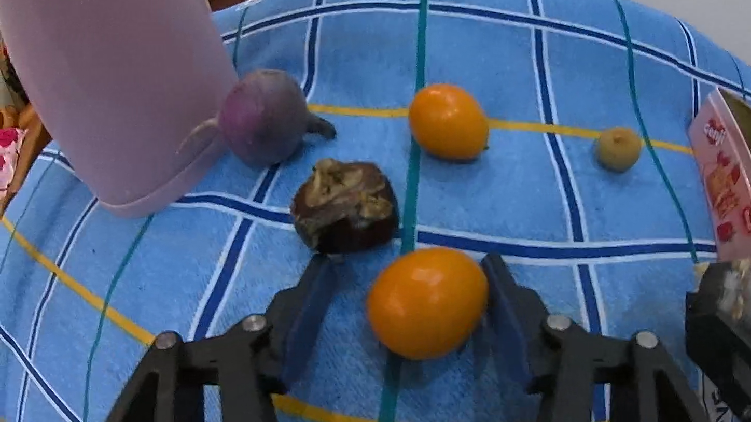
(1) If the image were spun half a turn in its own plane, would the purple beet lie to the left or right of the orange near (426, 301)?
Solution: right
(2) Leaving out the nearer of the orange near (426, 301) and the purple beet to the camera, is the purple beet the one left?
Solution: yes
(3) If someone meant to list the purple beet and the orange near (426, 301) from left to right but mistakenly went right to left, which would they name first, the orange near (426, 301) or the purple beet?
Solution: the orange
(4) If the picture were rotated 90 degrees to the left, would the small brown fruit near (616, 148) sit above or below the dark wrinkled fruit near (344, 213)?
Solution: above
(5) In a depth map coloured red for near and blue for far, would the orange near (426, 301) be bluer than the small brown fruit near (616, 148)?
Solution: no
